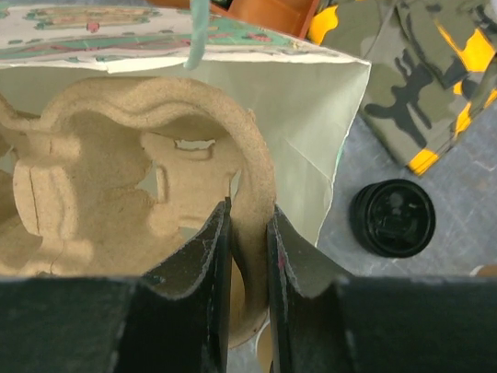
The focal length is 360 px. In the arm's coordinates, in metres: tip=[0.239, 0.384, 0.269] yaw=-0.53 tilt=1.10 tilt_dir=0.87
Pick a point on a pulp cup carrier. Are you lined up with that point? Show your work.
Pulp cup carrier: pixel (99, 177)
Where the gripper would land if lowered vertically: (249, 210)
Gap right in the image ≈ -0.060 m
Gap up in the image ≈ 0.016 m
Image right, in the arm's axes = (cos(yaw), sin(yaw)) = (cos(-0.53), sin(-0.53)) = (0.863, -0.506)
Image up, in the arm's axes = (-sin(yaw), cos(yaw)) = (0.506, 0.863)
Move = gap right × image right + gap up × image up = -0.060 × (0.863, -0.506) + 0.016 × (0.506, 0.863) = (-0.044, 0.044) m
Target = tip + move = (0.239, 0.384) + (-0.044, 0.044) = (0.195, 0.428) m
Length of the move = √((-0.044)² + 0.044²) = 0.062 m
Lined up (within 0.02 m)? 0.062 ≥ 0.02, so no
